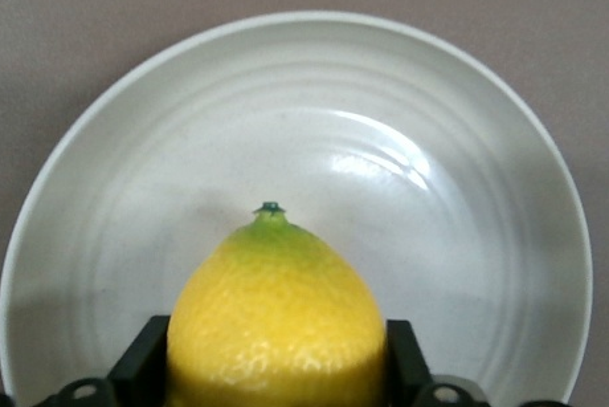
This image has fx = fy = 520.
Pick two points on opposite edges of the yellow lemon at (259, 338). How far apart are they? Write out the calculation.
Physical size ≈ 5.7 cm
Edges: (167, 338), (385, 338)
Size in the image = 385 − 167 = 218 px
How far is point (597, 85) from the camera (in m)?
0.208
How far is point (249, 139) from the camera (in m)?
0.174
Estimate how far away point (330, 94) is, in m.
0.176
